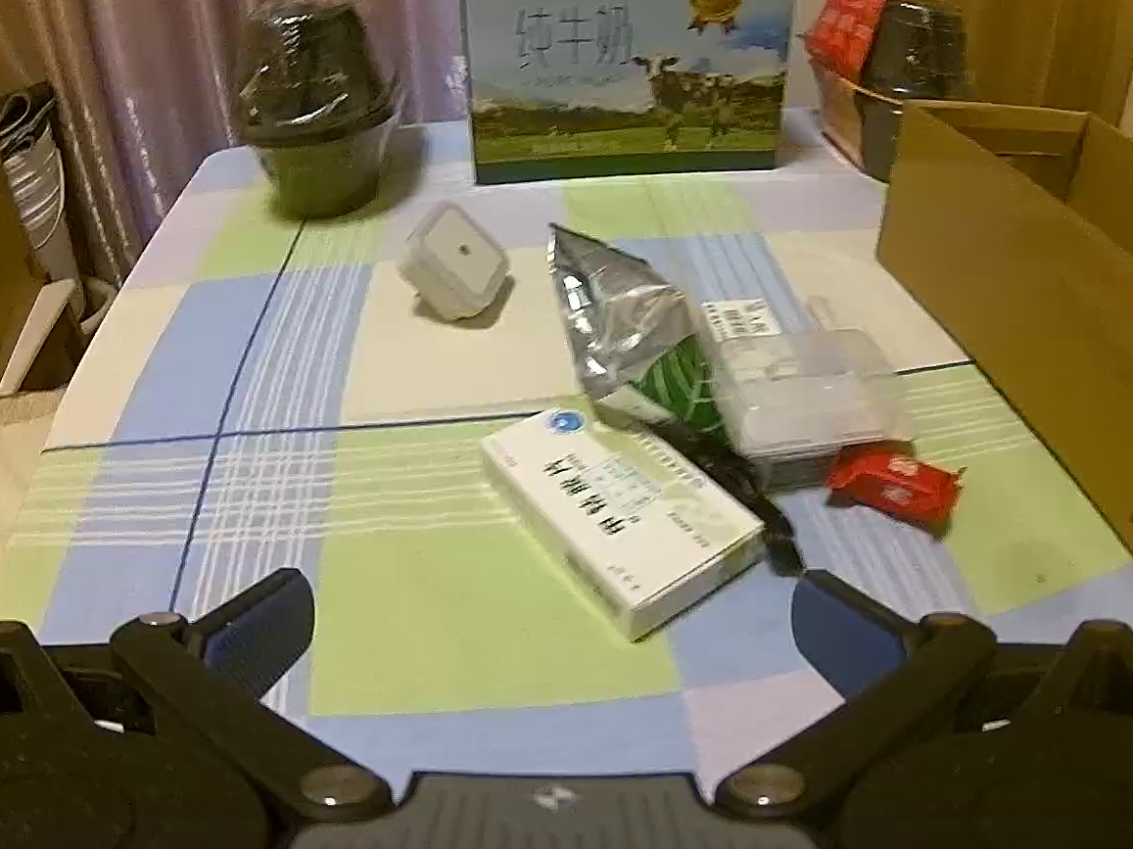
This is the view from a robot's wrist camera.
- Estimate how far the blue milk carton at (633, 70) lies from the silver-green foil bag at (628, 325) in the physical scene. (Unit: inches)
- 11.2 inches.
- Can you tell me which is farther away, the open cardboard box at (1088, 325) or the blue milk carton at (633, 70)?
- The blue milk carton.
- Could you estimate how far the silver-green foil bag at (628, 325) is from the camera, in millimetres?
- 380 millimetres.
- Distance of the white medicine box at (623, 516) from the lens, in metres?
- 0.305 metres.
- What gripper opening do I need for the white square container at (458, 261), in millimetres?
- 67 millimetres.
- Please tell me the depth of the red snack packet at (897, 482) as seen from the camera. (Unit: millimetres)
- 315 millimetres.
